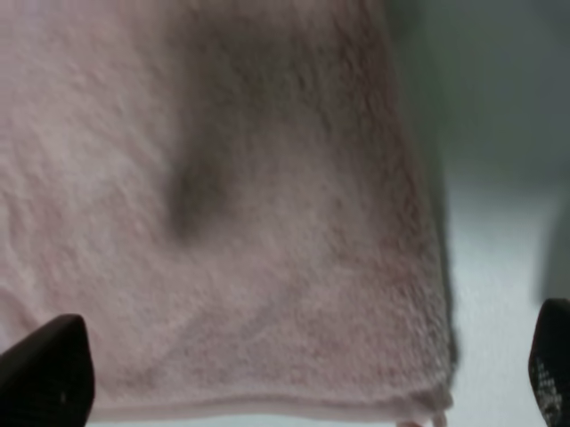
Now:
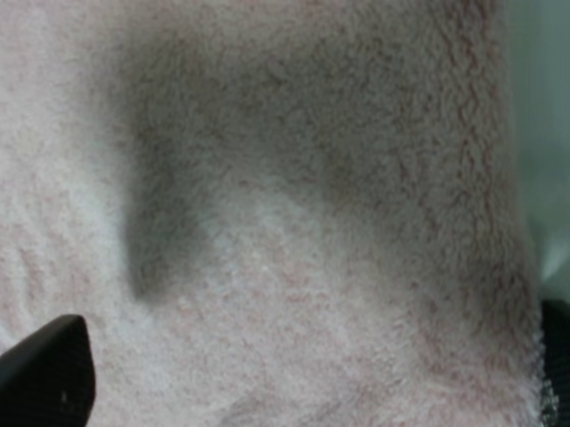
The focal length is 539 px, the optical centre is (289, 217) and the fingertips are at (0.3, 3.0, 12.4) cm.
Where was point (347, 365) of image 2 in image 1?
[277, 268]
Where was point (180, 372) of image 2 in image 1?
[142, 294]
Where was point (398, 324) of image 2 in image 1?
[313, 223]
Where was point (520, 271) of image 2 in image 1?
[402, 163]
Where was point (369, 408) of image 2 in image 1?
[294, 302]
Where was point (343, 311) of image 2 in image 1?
[270, 220]
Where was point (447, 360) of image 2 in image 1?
[351, 247]
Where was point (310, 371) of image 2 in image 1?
[248, 280]
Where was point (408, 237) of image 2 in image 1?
[312, 143]
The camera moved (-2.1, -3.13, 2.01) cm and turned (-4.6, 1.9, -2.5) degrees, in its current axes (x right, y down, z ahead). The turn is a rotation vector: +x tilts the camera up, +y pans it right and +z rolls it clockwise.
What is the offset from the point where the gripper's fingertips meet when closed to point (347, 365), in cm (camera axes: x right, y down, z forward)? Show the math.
In image 1: (277, 268)
Lens distortion: small
With the camera's turn undone = (277, 268) rotated by (4.6, -1.9, 2.5) degrees = (258, 224)
Disparity in y = 224 − 365 = -141 px
Pixels from centre = 224 − 217 = 7 px
Depth = (focal length × move down − pixels from centre × move ahead) / disparity = (539 × (-3.13) − 7 × 2.01) / (-141) = (-1687.07 − 14.07) / (-141) = -1701.14 / (-141) = 12.1 cm
Right of the camera = (x − centre x) × depth / focal length = (347 − 289) × 12.1 / 539 = 1.3 cm
Down from the camera = (y − centre y) × depth / focal length = (365 − 217) × 12.1 / 539 = 3.3 cm
From the fingertips = (right, down, depth) − fingertips = (1.3, 3.3, 12.1) − (0.3, 3.0, 12.4) = (1.0, 0.3, -0.3) cm
Is that point where the fingertips would close? yes
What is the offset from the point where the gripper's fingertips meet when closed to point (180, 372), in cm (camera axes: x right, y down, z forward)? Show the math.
In image 1: (142, 294)
Lens distortion: small
With the camera's turn undone = (142, 294) rotated by (4.6, -1.9, 2.5) degrees = (122, 244)
Disparity in y = 244 − 372 = -128 px
Pixels from centre = 244 − 217 = 27 px
Depth = (focal length × move down − pixels from centre × move ahead) / disparity = (539 × (-3.13) − 27 × 2.01) / (-128) = (-1687.07 − 54.27) / (-128) = -1741.34 / (-128) = 13.6 cm
Right of the camera = (x − centre x) × depth / focal length = (180 − 289) × 13.6 / 539 = -2.8 cm
Down from the camera = (y − centre y) × depth / focal length = (372 − 217) × 13.6 / 539 = 3.9 cm
From the fingertips = (right, down, depth) − fingertips = (-2.8, 3.9, 13.6) − (0.3, 3.0, 12.4) = (-3.1, 0.9, 1.2) cm
Is that point where the fingertips would close? maybe
